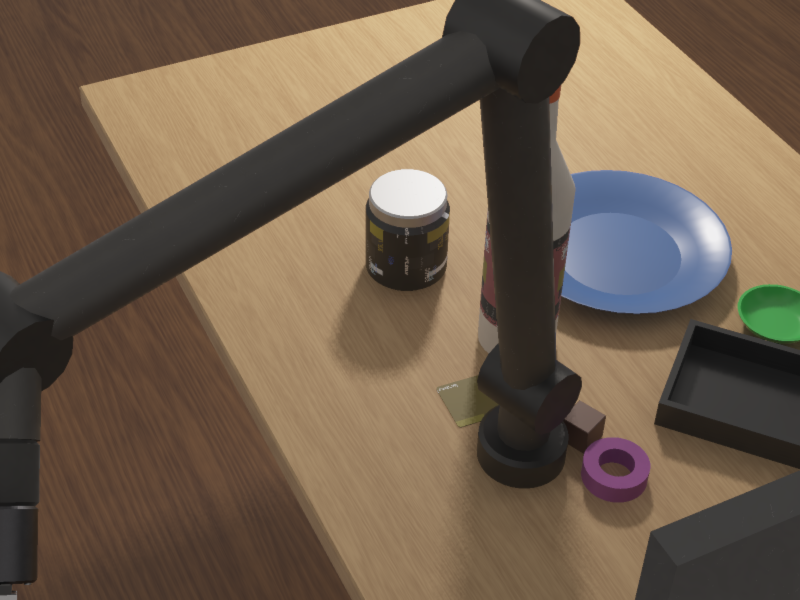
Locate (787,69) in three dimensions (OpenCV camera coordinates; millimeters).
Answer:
(881, -524, 3132)

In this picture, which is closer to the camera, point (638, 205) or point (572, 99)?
point (638, 205)

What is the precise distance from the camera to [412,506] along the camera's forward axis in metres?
1.191

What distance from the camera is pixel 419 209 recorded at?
4.366 feet

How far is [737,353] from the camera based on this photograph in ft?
4.340

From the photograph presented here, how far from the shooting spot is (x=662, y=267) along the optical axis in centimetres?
141.9

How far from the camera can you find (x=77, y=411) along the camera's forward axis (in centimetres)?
233.2

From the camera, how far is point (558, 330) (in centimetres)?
135.4

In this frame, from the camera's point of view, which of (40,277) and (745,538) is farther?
(40,277)

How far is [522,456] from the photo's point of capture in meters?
1.189

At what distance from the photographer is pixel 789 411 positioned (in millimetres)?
1277

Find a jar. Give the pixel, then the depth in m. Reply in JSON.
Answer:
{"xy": [407, 230], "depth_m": 1.333}

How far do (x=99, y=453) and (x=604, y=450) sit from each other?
49.32 inches

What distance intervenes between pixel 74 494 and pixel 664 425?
1227 millimetres

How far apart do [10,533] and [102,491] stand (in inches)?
55.06

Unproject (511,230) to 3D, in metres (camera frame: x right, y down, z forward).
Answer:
(0.080, -0.050, 0.992)

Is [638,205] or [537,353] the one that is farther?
[638,205]

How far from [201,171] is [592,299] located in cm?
46.5
